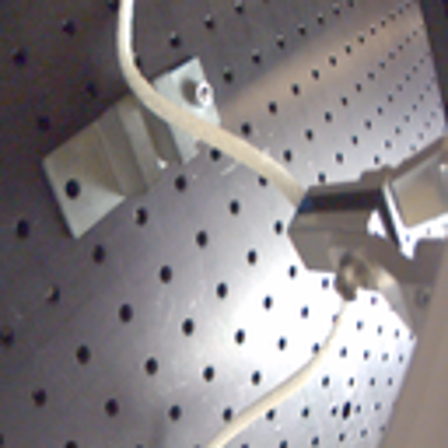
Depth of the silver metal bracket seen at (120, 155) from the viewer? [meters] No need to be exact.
0.15m
